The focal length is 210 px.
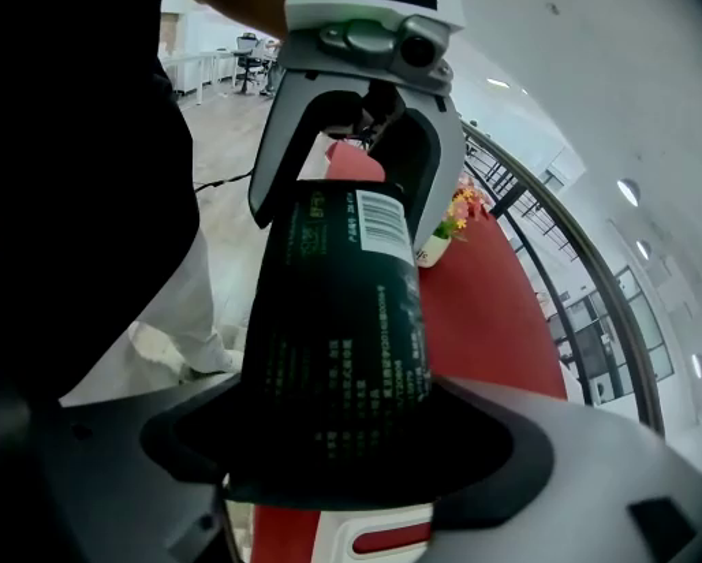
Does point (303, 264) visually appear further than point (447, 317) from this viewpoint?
No

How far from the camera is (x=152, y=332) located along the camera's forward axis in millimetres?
671

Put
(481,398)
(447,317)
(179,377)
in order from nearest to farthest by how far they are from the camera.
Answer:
(481,398) < (447,317) < (179,377)

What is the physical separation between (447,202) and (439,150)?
0.106 feet

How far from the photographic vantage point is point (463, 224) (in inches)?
11.05

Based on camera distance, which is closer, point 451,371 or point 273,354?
point 273,354

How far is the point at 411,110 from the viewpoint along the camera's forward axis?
0.096 meters

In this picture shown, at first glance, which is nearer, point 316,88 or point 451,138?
point 316,88

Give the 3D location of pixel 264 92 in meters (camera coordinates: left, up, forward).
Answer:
(1.647, 3.767, 2.947)

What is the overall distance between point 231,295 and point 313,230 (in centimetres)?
113.7

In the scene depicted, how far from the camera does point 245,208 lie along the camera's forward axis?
1.365m

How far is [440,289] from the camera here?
42.2cm

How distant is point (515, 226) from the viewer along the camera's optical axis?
931 mm

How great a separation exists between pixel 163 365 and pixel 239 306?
481 mm

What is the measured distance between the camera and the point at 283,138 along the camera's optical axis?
0.089 meters

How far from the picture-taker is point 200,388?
0.256 feet

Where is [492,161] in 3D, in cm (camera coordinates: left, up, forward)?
(-360.8, 295.0, 420.9)

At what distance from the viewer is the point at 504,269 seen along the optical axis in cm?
61.9

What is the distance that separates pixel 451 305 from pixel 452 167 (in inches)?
13.78

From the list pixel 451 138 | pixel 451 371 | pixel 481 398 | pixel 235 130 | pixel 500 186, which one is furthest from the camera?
pixel 500 186

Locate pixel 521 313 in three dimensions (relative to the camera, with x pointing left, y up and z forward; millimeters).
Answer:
(-507, -97, 521)

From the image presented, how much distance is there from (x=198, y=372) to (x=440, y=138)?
3.301 feet

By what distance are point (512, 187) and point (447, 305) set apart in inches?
39.26
